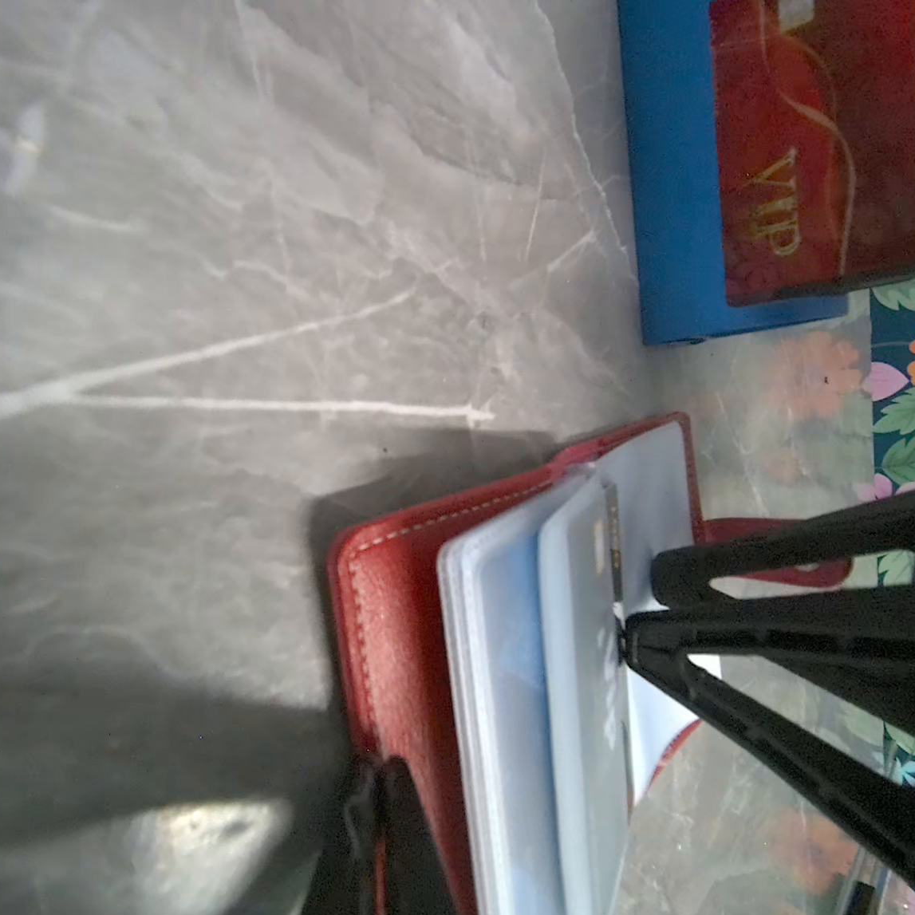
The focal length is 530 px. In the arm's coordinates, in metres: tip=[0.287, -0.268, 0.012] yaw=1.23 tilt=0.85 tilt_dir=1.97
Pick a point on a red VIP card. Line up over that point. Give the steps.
Red VIP card: at (818, 104)
Where the gripper would land: (380, 777)
Gap right in the picture: about 0.129 m
Gap up in the picture: about 0.155 m
Picture right, in the arm's axes = (cos(yaw), sin(yaw)) = (cos(1.23), sin(1.23)) = (0.334, 0.942)
Picture up, in the arm's axes = (-sin(yaw), cos(yaw)) = (-0.942, 0.334)
Move = gap right * picture right + gap up * picture up = 0.129 * (0.334, 0.942) + 0.155 * (-0.942, 0.334) = (-0.103, 0.173) m
New position = tip + move = (0.287, -0.268) + (-0.103, 0.173) = (0.184, -0.095) m
Distance to move = sqrt((-0.103)^2 + 0.173^2) = 0.201 m
Lined up before the move (within 0.02 m)? 0.201 >= 0.02, so no
